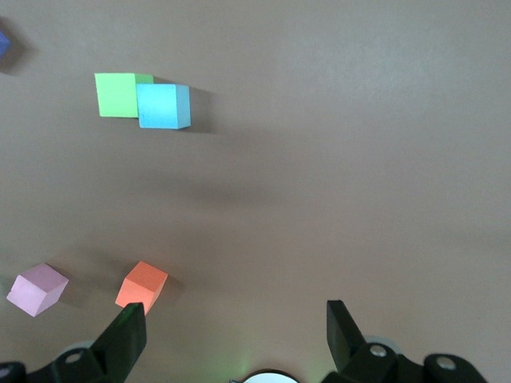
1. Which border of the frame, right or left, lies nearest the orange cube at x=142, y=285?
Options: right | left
left
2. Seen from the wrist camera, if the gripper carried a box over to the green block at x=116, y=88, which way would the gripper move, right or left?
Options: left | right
left
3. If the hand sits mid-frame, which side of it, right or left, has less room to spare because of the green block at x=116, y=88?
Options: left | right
left
